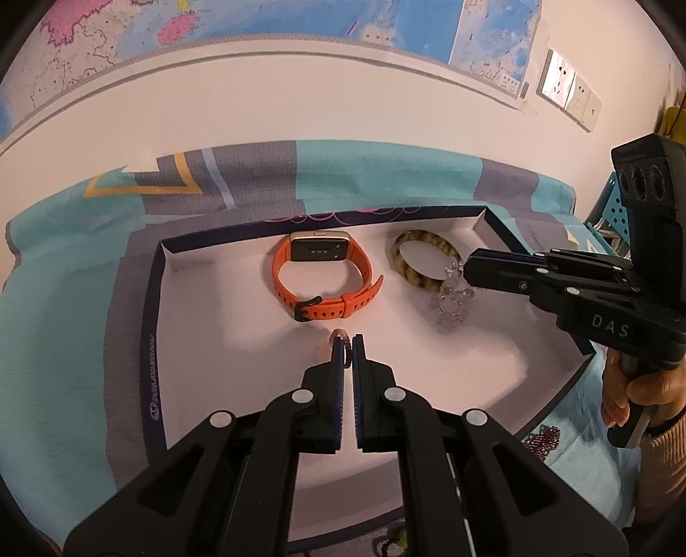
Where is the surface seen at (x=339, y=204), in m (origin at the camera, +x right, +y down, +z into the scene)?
(-0.006, -0.072, 0.256)

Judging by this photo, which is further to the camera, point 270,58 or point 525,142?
point 525,142

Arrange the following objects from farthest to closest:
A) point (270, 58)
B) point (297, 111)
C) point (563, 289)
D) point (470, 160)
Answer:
point (470, 160) → point (297, 111) → point (270, 58) → point (563, 289)

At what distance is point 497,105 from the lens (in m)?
0.26

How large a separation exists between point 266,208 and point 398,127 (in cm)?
17.4

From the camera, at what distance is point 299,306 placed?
0.15 meters

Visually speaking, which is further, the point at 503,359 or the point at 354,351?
the point at 503,359

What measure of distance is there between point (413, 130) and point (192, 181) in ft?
0.81

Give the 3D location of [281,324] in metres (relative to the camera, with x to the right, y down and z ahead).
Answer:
(-0.039, 0.029, 0.156)

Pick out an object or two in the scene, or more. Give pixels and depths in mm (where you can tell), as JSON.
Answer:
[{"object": "teal cloth", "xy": [64, 300]}, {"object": "white tray", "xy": [206, 325], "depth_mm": 145}, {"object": "thin pinkish bracelet", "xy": [348, 344]}]

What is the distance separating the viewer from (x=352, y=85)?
21.2 centimetres

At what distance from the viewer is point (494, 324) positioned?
18.1 cm

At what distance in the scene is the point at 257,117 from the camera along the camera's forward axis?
211 mm

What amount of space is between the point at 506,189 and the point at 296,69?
34.8 cm

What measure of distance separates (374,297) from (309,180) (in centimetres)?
15.2

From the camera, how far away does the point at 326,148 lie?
24.5cm

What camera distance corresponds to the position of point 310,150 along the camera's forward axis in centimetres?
23.9

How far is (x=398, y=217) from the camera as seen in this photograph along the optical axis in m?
0.21
